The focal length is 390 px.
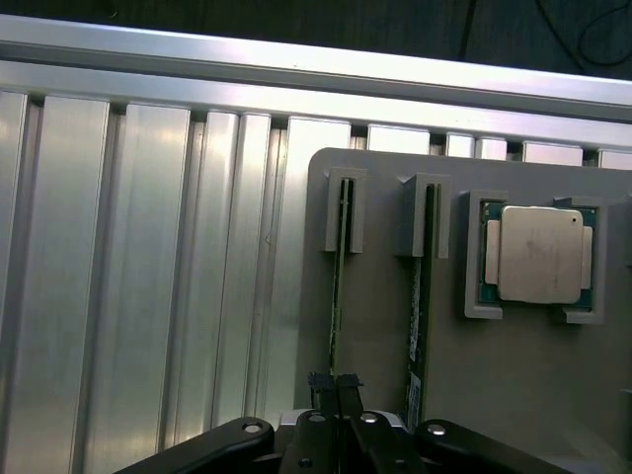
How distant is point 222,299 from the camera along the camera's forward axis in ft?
0.619

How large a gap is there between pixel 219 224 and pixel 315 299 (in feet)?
0.194

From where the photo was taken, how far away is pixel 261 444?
9.7 centimetres

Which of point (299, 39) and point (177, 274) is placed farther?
point (299, 39)

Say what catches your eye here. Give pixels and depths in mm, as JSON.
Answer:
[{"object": "CPU", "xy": [540, 254], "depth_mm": 172}, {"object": "grey holder", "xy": [380, 325], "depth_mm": 182}, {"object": "ram", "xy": [338, 266], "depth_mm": 164}]

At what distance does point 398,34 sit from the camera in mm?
1061

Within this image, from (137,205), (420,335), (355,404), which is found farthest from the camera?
(137,205)

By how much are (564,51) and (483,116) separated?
1.190 meters

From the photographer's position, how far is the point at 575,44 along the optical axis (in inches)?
43.13

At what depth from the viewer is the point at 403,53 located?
1058 mm

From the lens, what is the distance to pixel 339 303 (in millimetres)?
166

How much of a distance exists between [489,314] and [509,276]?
19 mm

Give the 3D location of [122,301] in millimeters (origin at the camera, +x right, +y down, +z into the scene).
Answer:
(-93, 29, 187)

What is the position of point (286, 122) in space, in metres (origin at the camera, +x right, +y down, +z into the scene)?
(-0.014, -0.060, 0.196)

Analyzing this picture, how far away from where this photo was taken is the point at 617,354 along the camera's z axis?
0.611 feet

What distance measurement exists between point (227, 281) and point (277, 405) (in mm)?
64

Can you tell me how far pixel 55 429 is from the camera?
0.184 metres

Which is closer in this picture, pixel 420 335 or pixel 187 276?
pixel 420 335
